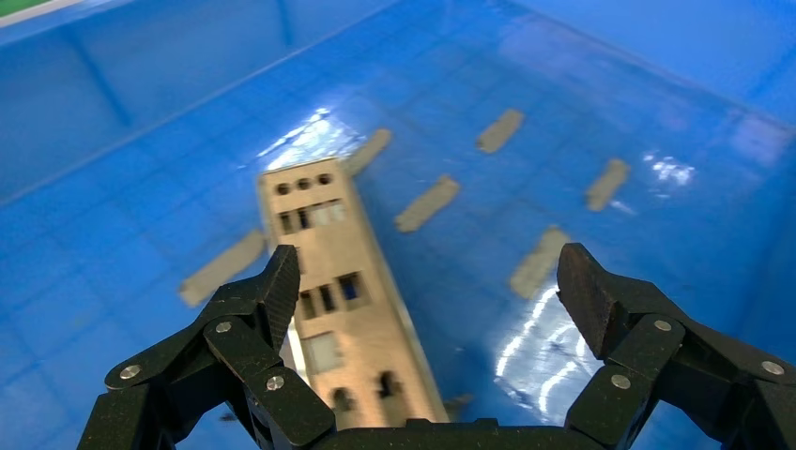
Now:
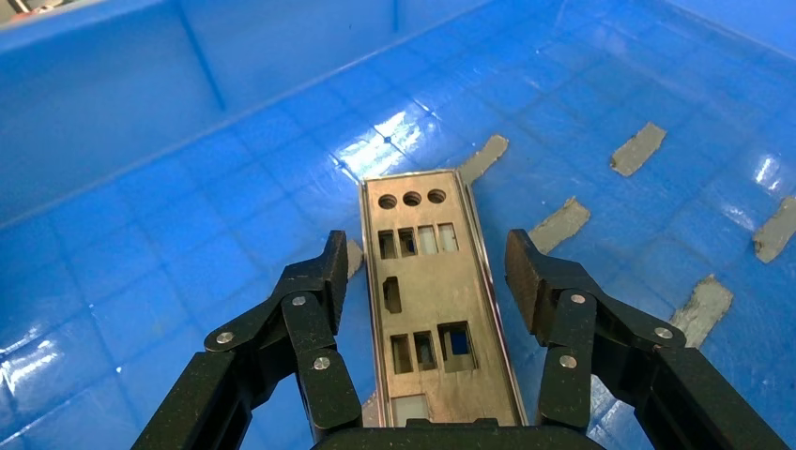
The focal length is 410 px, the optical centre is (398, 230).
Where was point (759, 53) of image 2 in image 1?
[597, 47]
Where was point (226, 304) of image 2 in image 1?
[142, 295]
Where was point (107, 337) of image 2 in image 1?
[25, 338]
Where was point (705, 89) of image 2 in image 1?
[555, 78]
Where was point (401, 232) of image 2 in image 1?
[298, 211]
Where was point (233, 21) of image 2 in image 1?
[126, 43]
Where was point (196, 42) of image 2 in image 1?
[92, 65]
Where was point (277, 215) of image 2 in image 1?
[186, 214]
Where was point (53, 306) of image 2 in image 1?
out of view
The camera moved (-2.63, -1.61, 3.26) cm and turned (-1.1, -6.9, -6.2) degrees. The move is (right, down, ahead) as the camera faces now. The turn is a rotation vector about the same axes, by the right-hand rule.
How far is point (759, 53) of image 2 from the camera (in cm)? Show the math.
In image 1: (597, 47)
Lens distortion: small
Without the rotation = (597, 47) rotated by (1.1, 6.9, 6.2) degrees = (685, 51)
Disparity in x = 685 − 759 = -74 px
Pixels from centre = 685 − 398 = 287 px
Depth = (focal length × move right − pixels from centre × move ahead) ÷ disparity = (410 × (-2.63) − 287 × 3.26) ÷ (-74) = (-1078.3 − 935.62) ÷ (-74) = -2013.92 ÷ (-74) = 27.2 cm
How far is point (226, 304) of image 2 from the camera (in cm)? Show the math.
In image 1: (142, 295)
Lens distortion: small
Without the rotation = (142, 295) rotated by (1.1, 6.9, 6.2) degrees = (202, 259)
Disparity in y = 259 − 304 = -45 px
Pixels from centre = 259 − 230 = 29 px
Depth = (focal length × move down − pixels from centre × move ahead) ÷ disparity = (410 × (-1.61) − 29 × 3.26) ÷ (-45) = (-660.1 − 94.54) ÷ (-45) = -754.64 ÷ (-45) = 16.8 cm
